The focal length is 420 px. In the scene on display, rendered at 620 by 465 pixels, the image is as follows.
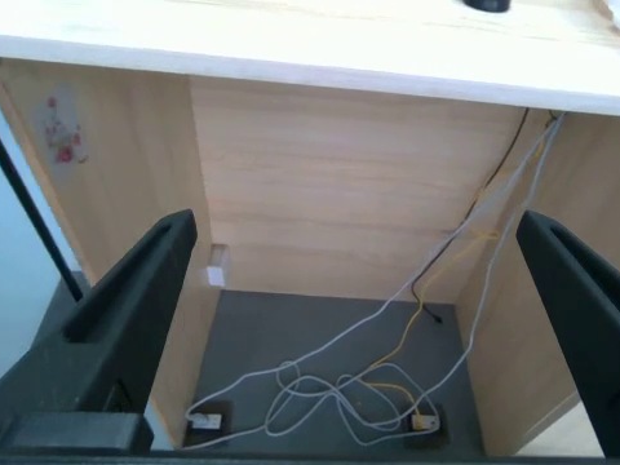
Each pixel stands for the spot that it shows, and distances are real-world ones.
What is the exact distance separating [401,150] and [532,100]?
2.007ft

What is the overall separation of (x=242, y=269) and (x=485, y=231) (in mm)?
661

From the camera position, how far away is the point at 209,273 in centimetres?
112.0

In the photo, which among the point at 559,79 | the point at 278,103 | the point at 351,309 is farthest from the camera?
the point at 351,309

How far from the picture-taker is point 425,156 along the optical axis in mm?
948

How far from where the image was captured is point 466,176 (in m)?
0.977

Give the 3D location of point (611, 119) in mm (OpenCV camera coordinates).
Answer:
(496, -186, 704)

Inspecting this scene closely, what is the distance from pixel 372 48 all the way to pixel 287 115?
55.5 cm

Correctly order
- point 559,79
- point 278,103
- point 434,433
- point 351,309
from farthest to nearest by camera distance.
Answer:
point 351,309, point 434,433, point 278,103, point 559,79

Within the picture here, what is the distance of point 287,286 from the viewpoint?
128.6 cm

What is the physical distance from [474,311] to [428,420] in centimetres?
30.7

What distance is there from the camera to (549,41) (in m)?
0.400

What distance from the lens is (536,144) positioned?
0.884 meters

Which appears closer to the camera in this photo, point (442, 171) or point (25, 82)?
point (25, 82)

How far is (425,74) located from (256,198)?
760 millimetres

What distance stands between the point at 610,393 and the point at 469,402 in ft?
3.815

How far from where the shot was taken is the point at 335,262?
3.950 feet

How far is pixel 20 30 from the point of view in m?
0.336

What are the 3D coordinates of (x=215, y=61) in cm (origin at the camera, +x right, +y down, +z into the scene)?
(-7.0, -12.6, 33.1)

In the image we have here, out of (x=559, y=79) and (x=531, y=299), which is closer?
(x=559, y=79)

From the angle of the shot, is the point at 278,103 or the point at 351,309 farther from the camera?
the point at 351,309

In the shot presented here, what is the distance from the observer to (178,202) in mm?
853

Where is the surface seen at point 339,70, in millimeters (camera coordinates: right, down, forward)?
(22, -120, 329)
